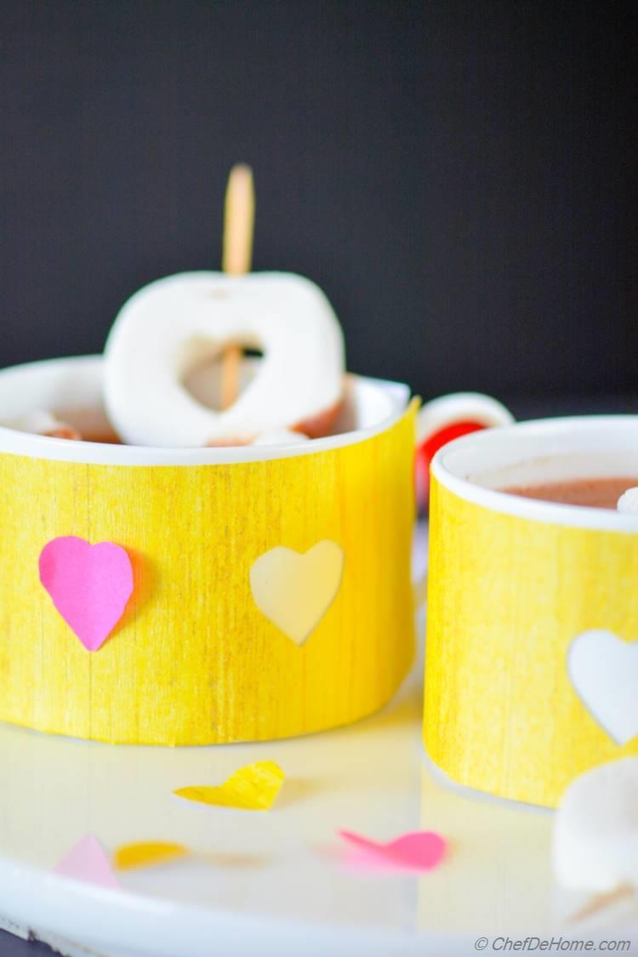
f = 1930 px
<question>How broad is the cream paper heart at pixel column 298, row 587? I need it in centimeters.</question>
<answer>Around 1.8 cm, I'd say.</answer>
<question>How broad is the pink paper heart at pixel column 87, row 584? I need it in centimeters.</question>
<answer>Around 1.9 cm, I'd say.</answer>
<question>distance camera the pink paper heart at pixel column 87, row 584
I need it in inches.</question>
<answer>The camera is 13.4 in from the pink paper heart at pixel column 87, row 584.</answer>
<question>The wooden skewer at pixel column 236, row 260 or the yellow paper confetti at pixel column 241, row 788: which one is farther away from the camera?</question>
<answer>Probably the wooden skewer.</answer>
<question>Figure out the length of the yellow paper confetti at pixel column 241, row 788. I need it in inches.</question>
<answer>I'd put the yellow paper confetti at pixel column 241, row 788 at 0.7 in.</answer>
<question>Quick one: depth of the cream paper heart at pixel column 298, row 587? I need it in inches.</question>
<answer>The cream paper heart at pixel column 298, row 587 sits about 13.5 in away.</answer>
